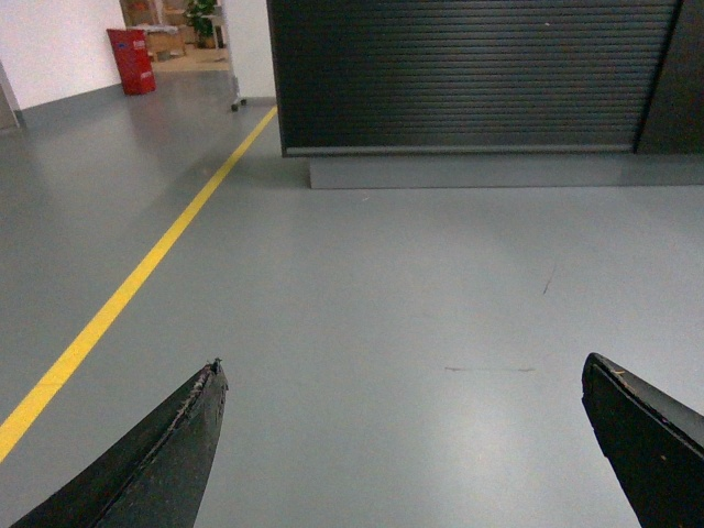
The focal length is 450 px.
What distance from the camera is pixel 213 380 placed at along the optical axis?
0.306 ft

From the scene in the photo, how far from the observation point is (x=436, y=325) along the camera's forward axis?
1046mm

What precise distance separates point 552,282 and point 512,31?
2.933 ft

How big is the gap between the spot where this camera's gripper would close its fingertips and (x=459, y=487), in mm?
701

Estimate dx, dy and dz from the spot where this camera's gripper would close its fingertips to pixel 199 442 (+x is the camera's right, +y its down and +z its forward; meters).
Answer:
(-0.041, 0.011, -0.014)

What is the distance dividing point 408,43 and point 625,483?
1645 millimetres

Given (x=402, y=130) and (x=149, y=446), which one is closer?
(x=149, y=446)

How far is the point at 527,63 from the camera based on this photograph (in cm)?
153.7

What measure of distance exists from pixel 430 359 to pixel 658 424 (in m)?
0.891

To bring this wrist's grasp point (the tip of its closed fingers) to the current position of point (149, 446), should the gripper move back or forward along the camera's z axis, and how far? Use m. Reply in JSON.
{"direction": "back", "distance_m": 0.027}

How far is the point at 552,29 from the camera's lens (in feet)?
4.882

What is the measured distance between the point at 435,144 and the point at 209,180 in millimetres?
972

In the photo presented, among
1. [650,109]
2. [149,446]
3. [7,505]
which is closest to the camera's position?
[149,446]

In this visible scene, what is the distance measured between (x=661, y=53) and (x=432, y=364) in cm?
143.4

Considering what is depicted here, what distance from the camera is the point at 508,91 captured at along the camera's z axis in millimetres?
1582

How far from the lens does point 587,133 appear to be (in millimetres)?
1653

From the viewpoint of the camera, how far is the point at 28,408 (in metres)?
0.845

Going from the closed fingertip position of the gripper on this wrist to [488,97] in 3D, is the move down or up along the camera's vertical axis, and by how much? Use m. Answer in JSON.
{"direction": "up", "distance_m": 0.656}

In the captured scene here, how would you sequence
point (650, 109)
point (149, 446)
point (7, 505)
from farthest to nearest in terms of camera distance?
point (650, 109), point (7, 505), point (149, 446)

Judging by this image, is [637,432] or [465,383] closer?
[637,432]

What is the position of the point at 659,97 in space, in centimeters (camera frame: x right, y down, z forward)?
(106.9, -63.4, 158.8)

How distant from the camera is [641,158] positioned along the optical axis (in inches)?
69.17

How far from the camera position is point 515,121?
5.350 feet

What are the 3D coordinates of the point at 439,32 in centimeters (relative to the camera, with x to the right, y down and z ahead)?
(25.6, -81.5, 149.0)

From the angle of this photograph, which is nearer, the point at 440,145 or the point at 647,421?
the point at 647,421

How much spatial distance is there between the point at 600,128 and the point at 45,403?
1880 millimetres

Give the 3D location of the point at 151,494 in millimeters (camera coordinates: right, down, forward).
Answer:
(-35, 37, 72)
